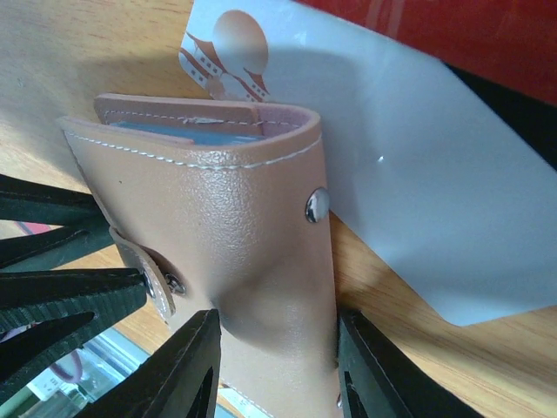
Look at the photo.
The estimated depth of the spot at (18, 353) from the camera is 4 inches.
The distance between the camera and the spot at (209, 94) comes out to 3 inches.
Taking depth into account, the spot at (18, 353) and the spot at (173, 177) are 3 inches apart.
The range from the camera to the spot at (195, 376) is 3 inches.
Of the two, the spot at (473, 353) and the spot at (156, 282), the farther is the spot at (156, 282).
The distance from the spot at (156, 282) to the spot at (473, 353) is 3 inches.
